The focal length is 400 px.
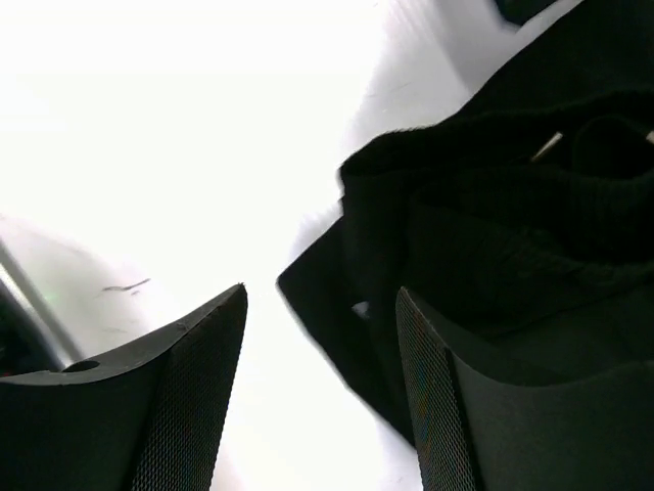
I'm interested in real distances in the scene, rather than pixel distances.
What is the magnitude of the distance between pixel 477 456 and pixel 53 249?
13.62 inches

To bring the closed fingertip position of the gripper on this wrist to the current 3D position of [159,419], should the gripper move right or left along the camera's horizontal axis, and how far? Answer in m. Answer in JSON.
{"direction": "left", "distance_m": 0.028}

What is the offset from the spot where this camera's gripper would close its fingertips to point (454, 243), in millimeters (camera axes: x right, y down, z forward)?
(67, -18, 60)

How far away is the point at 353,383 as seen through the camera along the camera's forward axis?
0.271 metres

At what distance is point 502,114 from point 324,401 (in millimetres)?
225

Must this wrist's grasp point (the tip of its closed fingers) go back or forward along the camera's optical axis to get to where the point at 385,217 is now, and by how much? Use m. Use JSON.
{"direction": "forward", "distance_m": 0.065}

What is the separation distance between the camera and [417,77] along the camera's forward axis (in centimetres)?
24.9

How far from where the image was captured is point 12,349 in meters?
0.312

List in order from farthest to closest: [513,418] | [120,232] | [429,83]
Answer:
[120,232]
[429,83]
[513,418]

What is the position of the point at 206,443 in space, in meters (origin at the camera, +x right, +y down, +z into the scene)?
(-0.034, 0.053, 0.104)

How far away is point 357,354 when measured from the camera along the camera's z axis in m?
0.266

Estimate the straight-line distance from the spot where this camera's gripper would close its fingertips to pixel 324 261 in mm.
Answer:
110

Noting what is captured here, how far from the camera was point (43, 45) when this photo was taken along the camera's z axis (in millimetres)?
282

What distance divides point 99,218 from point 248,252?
119 mm

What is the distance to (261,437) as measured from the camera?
1.015 feet

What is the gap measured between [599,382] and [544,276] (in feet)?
0.606

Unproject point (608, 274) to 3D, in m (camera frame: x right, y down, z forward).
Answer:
(0.137, 0.016, 0.200)

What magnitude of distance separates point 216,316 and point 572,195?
0.183 m

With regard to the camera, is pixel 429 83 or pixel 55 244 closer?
pixel 429 83

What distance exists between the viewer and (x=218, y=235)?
0.286 m

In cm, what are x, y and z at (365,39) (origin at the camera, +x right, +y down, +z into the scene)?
(1.8, -12.7, 25.0)

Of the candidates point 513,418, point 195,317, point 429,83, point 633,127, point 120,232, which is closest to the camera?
point 513,418

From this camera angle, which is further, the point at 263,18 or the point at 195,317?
the point at 263,18

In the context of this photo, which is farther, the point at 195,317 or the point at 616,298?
the point at 616,298

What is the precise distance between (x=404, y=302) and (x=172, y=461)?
0.257ft

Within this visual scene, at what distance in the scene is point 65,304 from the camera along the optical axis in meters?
0.316

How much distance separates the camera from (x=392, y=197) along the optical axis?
0.211 meters
